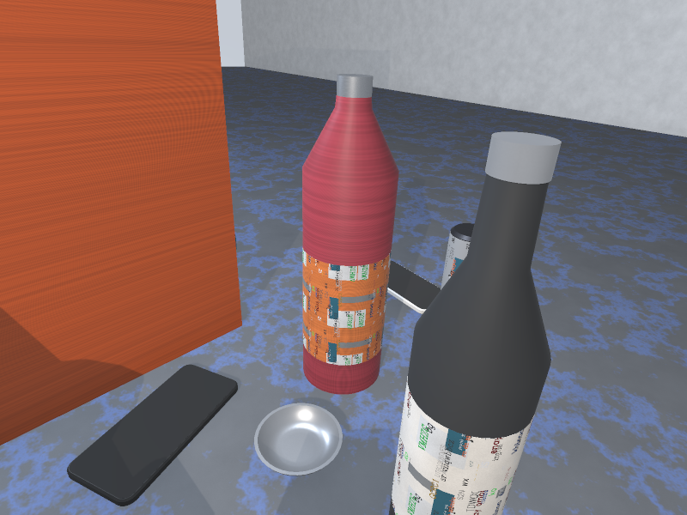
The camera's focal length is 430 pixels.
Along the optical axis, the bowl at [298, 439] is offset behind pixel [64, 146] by 5.5 cm.
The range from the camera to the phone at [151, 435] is 39.6 cm.
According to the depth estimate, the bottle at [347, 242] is 38.1 cm from the camera.
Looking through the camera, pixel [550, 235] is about 87.1 cm away.
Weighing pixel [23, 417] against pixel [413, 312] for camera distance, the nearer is pixel [23, 417].
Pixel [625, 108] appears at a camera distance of 209.3 cm.
